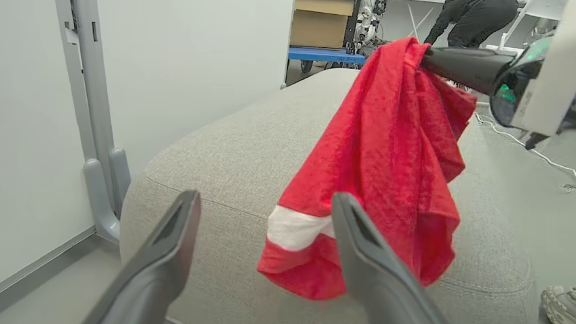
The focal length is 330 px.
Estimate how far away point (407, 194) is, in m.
0.246
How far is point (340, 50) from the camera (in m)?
2.007
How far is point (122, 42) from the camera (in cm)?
66.0
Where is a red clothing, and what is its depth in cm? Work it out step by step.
Position in the image: (386, 158)
Endpoints: (317, 142), (454, 230)
Size in the image = sqrt((454 - 317)^2 + (230 - 142)^2) = 163 px
Actual size: about 12.2 cm
Distance = focal length * actual size / size in the image = 330 * 12.2 / 163 = 24.7 cm
